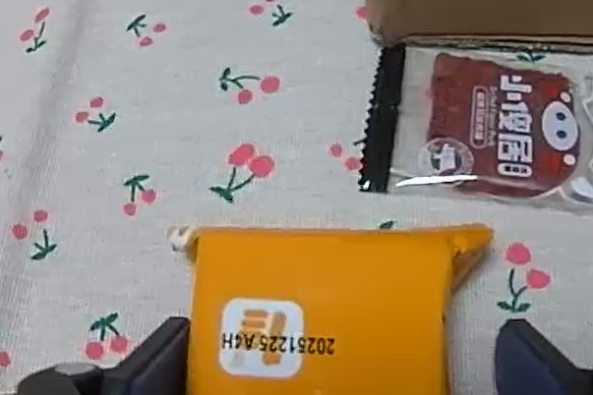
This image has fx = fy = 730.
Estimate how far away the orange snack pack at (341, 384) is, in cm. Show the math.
True span ~ 4.9 cm
Opposite edges: (186, 386), (449, 384)
Apparent span = sqrt((449 - 186)**2 + (386 - 384)**2) = 263 px
Distance from the camera = focal length * true span / apparent span = 730 * 4.9 / 263 = 13.6 cm
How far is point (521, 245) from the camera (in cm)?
17.7
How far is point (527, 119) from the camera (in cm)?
19.1
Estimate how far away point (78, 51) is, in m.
0.210
